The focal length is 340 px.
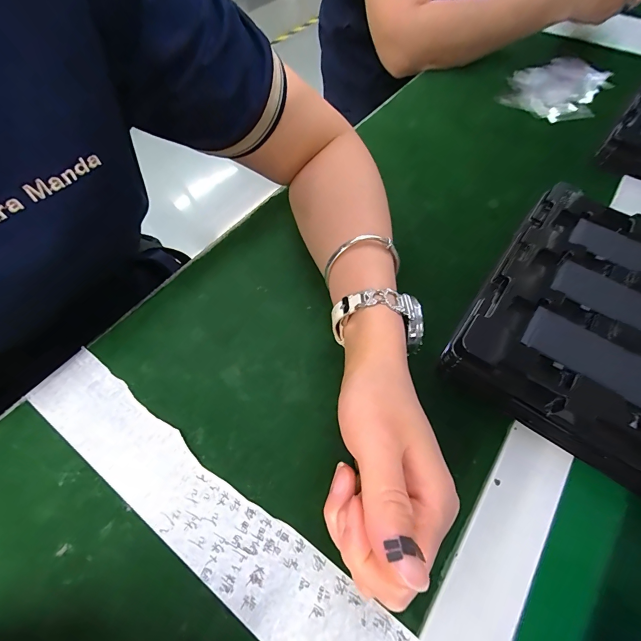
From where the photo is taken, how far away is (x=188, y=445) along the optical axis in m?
0.23

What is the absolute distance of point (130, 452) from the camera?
23.1 centimetres

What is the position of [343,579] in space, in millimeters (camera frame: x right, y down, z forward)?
(13, 149, 194)

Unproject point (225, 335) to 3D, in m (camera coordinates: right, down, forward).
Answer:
(-0.078, 0.013, 0.277)

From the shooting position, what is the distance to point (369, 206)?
0.28 meters

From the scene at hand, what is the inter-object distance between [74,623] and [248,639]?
0.10 metres

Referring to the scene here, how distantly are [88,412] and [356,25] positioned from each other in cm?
74.0

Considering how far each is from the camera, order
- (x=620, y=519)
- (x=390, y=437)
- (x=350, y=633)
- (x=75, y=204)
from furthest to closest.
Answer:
1. (x=620, y=519)
2. (x=75, y=204)
3. (x=350, y=633)
4. (x=390, y=437)

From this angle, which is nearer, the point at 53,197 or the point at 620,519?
the point at 53,197

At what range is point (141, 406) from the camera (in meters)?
0.25

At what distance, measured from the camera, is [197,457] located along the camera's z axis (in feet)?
0.75

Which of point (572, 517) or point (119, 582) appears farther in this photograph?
point (572, 517)

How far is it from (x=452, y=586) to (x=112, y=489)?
215mm

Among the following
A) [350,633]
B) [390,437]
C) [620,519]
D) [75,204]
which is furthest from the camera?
[620,519]

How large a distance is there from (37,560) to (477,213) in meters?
0.45

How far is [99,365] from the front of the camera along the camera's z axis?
0.26m

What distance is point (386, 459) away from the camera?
14.7cm

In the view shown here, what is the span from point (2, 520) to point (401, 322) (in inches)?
11.00

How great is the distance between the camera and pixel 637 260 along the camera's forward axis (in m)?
0.27

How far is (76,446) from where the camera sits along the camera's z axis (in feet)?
0.76

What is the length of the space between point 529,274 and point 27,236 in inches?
13.14

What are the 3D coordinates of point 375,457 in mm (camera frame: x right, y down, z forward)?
(24, 60, 148)
